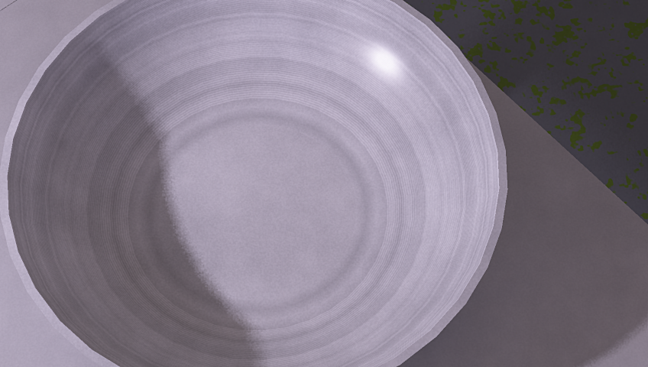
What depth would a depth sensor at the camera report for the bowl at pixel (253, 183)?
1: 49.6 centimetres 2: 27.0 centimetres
1
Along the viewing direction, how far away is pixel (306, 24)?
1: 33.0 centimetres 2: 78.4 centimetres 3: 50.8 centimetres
3
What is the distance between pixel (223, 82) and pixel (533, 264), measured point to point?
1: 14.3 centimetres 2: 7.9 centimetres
1
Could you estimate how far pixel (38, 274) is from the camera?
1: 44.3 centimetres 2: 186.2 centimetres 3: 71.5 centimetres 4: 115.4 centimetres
1
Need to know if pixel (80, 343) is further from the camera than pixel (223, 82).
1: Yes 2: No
2
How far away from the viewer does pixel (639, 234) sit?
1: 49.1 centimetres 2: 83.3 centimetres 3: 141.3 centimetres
1
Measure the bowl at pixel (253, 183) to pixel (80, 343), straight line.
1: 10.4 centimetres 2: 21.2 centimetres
1
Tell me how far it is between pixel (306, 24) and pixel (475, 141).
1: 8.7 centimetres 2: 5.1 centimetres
1
